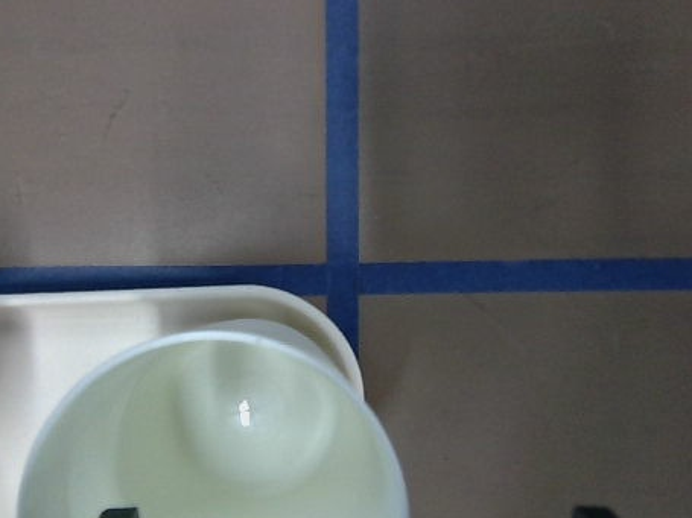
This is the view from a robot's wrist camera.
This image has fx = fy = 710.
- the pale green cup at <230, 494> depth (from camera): 219 mm.
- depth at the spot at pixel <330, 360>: 211 mm.
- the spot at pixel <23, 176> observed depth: 212 mm.
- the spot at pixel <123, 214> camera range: 214 mm.
